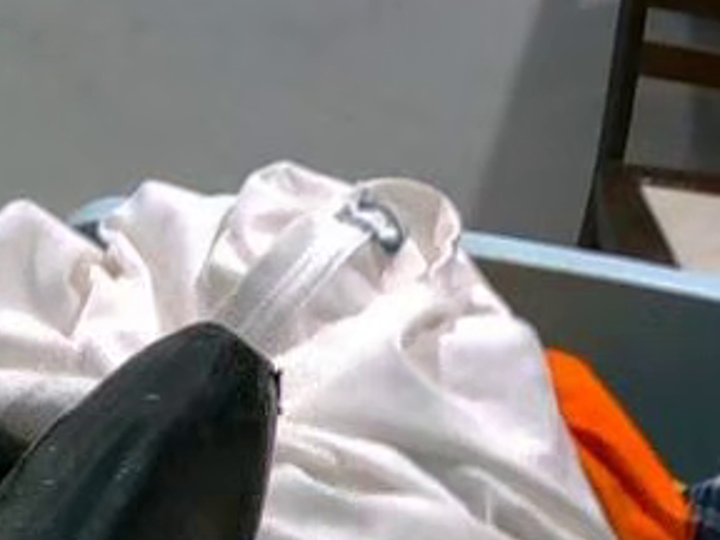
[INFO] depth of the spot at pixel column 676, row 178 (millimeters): 1148
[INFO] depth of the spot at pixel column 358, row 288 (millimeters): 318
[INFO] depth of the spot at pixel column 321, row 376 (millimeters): 289
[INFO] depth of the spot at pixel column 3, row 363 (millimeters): 318
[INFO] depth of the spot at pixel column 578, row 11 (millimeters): 1202
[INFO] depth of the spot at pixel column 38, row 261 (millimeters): 354
